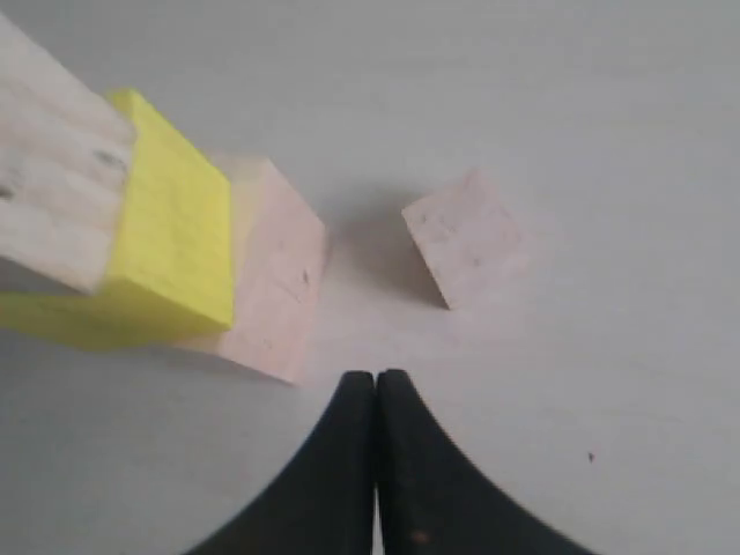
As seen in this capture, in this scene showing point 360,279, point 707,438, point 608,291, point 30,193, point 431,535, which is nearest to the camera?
point 431,535

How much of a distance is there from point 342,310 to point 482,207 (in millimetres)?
90

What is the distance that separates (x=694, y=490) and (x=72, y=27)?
0.459 meters

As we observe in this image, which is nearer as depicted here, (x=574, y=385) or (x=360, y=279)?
(x=574, y=385)

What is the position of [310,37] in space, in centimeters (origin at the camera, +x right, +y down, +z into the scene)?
(-3.5, -13.1, 34.5)

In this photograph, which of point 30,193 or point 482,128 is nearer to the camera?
point 30,193

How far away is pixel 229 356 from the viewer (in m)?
0.216

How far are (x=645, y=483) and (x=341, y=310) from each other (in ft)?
0.489

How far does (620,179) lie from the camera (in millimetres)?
267

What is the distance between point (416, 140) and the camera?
30.3 centimetres

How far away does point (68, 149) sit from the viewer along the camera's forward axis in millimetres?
152

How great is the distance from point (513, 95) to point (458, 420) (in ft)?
0.542

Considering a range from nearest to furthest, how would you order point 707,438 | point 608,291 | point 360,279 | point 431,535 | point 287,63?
point 431,535
point 707,438
point 608,291
point 360,279
point 287,63

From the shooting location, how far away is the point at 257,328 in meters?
0.234

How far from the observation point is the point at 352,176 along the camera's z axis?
307mm

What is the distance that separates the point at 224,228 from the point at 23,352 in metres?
0.196

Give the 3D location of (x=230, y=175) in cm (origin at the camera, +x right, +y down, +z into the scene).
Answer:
(-5.5, -3.2, 22.7)

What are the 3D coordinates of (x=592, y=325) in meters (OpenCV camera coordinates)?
(0.098, 0.030, 0.249)

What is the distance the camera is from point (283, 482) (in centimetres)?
7.7

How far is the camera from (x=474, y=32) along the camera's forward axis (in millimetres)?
314

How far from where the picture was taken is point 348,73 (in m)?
0.329

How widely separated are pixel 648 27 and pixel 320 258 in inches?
7.90

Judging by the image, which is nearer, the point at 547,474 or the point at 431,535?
the point at 431,535
